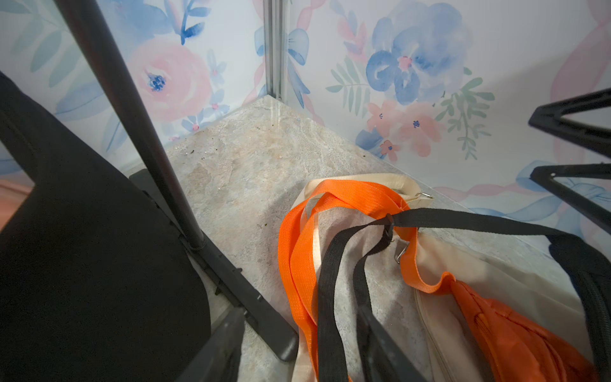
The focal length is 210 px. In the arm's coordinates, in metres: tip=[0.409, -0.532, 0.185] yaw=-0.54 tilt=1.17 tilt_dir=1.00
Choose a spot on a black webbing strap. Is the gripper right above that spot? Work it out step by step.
Black webbing strap: at (429, 219)
Where the gripper would land: (289, 353)
Offset right in the image ≈ 0.155 m
Offset up in the image ≈ 0.115 m
Image right, in the arm's axes = (cos(yaw), sin(yaw)) = (cos(-0.54), sin(-0.54)) = (0.858, -0.514)
Image up, in the arm's axes = (-sin(yaw), cos(yaw)) = (0.514, 0.858)
Move = offset right * image right + offset up * image up = 0.155 * (0.858, -0.514) + 0.115 * (0.514, 0.858) = (0.192, 0.019) m
New position = tip + move = (0.409, -0.532) + (0.192, 0.019) = (0.601, -0.513) m
Length of the move = sqrt(0.192^2 + 0.019^2) = 0.193 m
Lined up (within 0.02 m)? 0.193 >= 0.02, so no
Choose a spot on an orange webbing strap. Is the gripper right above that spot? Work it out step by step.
Orange webbing strap: at (366, 196)
Where the gripper would land: (289, 353)
Offset right in the image ≈ 0.096 m
Offset up in the image ≈ 0.161 m
Image right, in the arm's axes = (cos(yaw), sin(yaw)) = (cos(-0.54), sin(-0.54)) = (0.858, -0.514)
Image up, in the arm's axes = (-sin(yaw), cos(yaw)) = (0.514, 0.858)
Move = offset right * image right + offset up * image up = 0.096 * (0.858, -0.514) + 0.161 * (0.514, 0.858) = (0.165, 0.089) m
New position = tip + move = (0.409, -0.532) + (0.165, 0.089) = (0.574, -0.443) m
Length of the move = sqrt(0.165^2 + 0.089^2) = 0.187 m
Lined up (within 0.02 m)? 0.187 >= 0.02, so no
